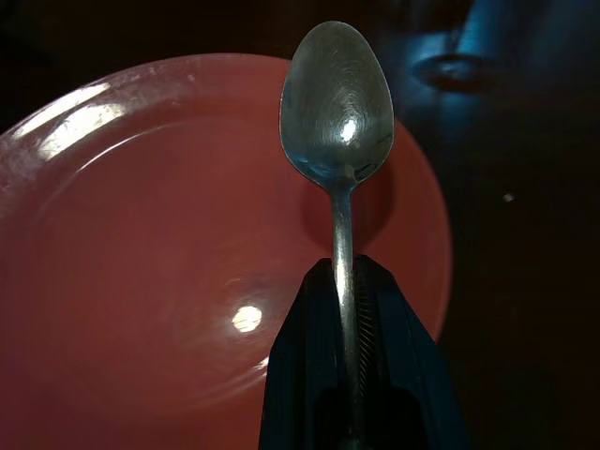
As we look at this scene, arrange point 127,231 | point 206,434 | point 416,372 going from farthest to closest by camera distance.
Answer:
point 127,231 → point 206,434 → point 416,372

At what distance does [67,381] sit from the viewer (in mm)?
132

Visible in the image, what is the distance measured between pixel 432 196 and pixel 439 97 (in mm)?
110

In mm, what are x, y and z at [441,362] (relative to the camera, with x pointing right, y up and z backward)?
(27, -27, -71)

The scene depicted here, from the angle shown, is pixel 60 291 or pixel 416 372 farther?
pixel 60 291

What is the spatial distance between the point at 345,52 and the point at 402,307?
0.088 m

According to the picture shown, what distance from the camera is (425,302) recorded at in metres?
0.120

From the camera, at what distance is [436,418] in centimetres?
6.1

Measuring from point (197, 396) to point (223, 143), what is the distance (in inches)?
4.58

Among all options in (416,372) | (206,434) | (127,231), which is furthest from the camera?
(127,231)

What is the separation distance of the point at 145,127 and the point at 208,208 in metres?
0.064

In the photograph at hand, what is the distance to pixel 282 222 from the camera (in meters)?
0.161

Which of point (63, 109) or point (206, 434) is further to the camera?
point (63, 109)

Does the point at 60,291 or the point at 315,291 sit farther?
the point at 60,291

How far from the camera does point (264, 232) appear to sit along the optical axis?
0.159 m

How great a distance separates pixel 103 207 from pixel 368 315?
0.145 m

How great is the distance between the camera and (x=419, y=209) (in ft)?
0.451

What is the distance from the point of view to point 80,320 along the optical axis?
145 millimetres

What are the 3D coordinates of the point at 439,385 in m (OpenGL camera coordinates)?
(0.024, -0.029, -0.065)

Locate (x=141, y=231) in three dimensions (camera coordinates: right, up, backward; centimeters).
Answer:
(-6.9, -0.5, -16.6)

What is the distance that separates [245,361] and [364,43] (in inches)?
4.56

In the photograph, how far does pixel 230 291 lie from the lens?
0.145 m

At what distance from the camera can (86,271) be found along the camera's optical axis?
0.157 m
